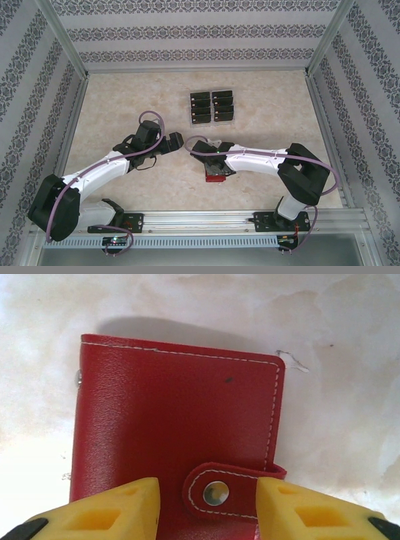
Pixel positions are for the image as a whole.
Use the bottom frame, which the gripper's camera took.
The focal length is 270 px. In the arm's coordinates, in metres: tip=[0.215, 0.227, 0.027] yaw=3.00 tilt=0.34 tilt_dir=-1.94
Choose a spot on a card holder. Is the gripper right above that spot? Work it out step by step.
Card holder: at (173, 422)
Spot straight below the gripper: (208, 490)
Offset right in the image ≈ -0.012 m
Offset up in the image ≈ 0.025 m
Image right, in the arm's axes = (cos(yaw), sin(yaw)) = (cos(3.00), sin(3.00)) = (-0.990, 0.141)
Image up, in the arm's axes = (-sin(yaw), cos(yaw)) = (-0.141, -0.990)
Move = offset right × image right + offset up × image up = -0.012 × (-0.990, 0.141) + 0.025 × (-0.141, -0.990) = (0.008, -0.026) m
Goal = tip + move = (0.215, 0.227) + (0.008, -0.026) = (0.223, 0.201) m
Length of the move = √(0.008² + (-0.026)²) = 0.027 m
Lined up (within 0.02 m)? 0.027 ≥ 0.02, so no
